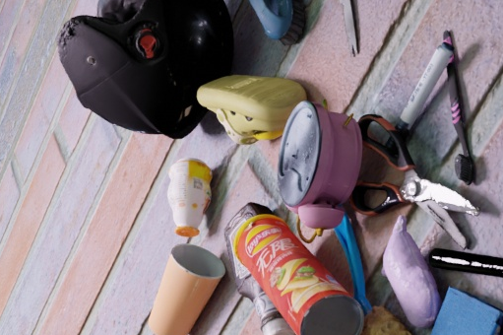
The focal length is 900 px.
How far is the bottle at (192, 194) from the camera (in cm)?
129.1
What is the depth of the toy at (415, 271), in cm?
89.5
